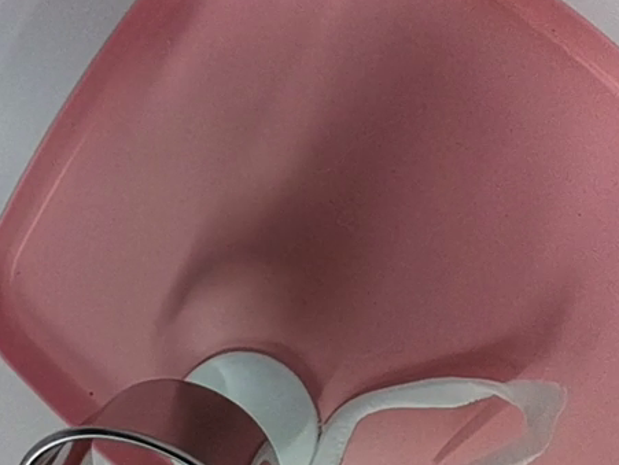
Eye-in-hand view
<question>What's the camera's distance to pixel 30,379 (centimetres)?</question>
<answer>Around 15.5cm.</answer>
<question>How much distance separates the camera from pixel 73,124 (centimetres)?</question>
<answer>That's 16.1cm.</answer>
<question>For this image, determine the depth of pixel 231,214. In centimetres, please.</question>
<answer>Depth: 15.4cm.</answer>
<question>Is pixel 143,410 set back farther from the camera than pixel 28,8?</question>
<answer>Nope</answer>
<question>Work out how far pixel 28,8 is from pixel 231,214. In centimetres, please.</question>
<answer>13.4cm</answer>
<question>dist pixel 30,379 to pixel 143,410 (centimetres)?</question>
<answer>Estimated: 9.9cm.</answer>
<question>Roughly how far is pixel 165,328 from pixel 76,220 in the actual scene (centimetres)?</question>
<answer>My estimate is 5.3cm.</answer>
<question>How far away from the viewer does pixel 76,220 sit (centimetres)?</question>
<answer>It's 16.0cm away.</answer>
